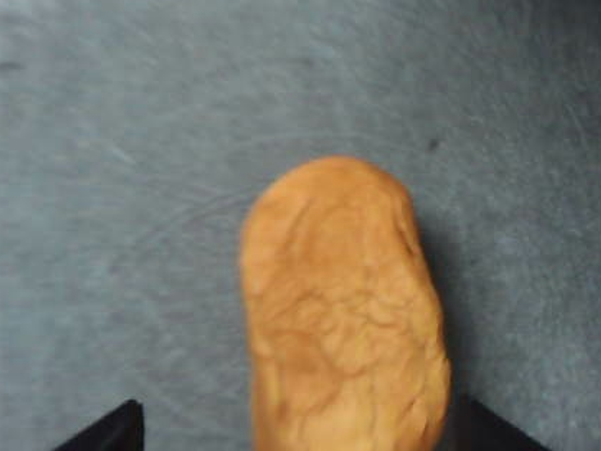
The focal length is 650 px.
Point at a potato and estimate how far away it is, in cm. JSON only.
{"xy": [346, 317], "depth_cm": 15.1}
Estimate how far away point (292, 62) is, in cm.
21.8
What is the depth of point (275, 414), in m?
0.147
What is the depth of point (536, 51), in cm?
21.7
